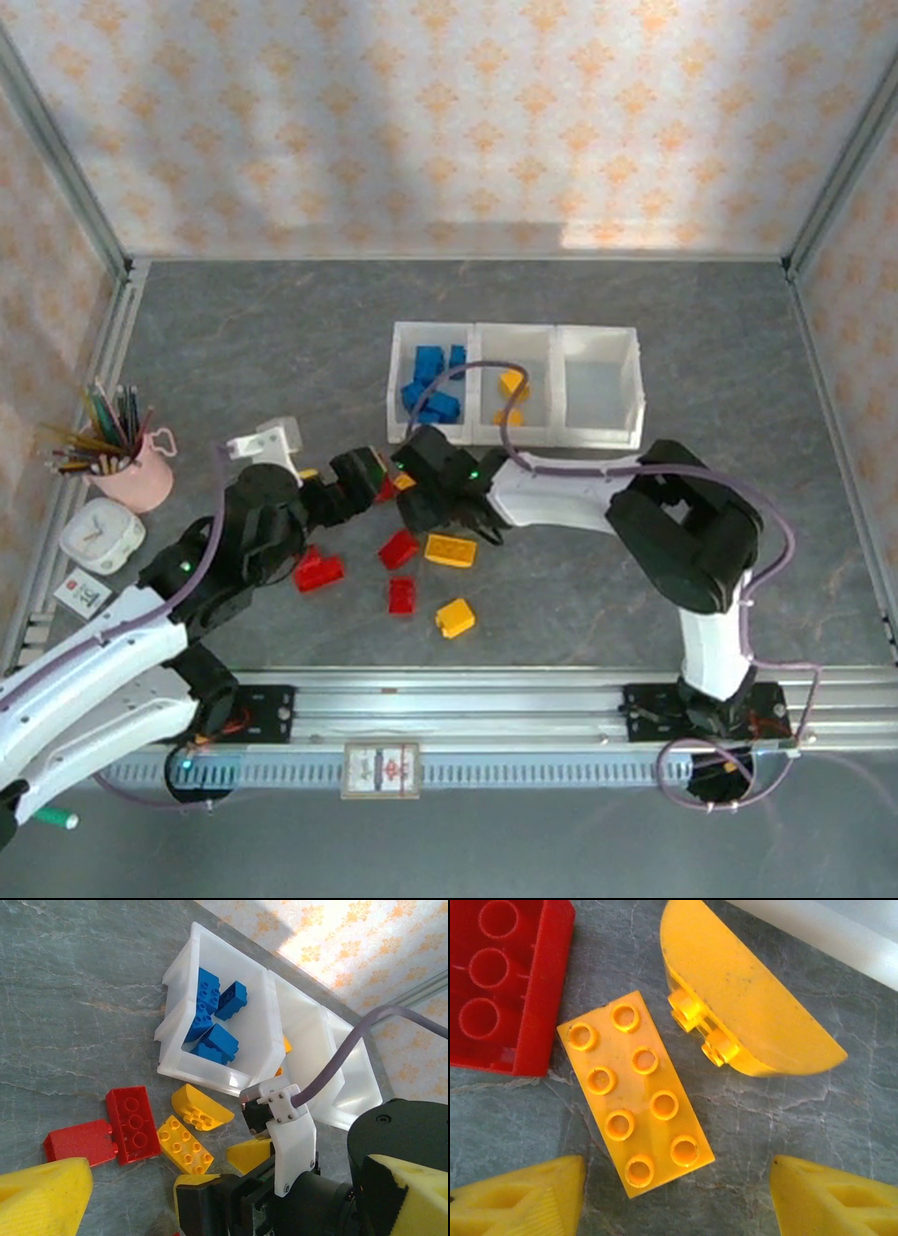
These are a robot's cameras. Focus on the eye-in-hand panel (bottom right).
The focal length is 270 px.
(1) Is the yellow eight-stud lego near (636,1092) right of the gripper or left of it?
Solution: Left
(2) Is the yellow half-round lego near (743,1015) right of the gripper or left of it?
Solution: Right
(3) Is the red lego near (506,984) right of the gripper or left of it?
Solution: Left
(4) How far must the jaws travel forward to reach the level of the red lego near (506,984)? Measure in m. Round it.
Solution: About 0.02m
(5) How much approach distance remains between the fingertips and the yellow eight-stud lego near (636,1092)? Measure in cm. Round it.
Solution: About 1cm
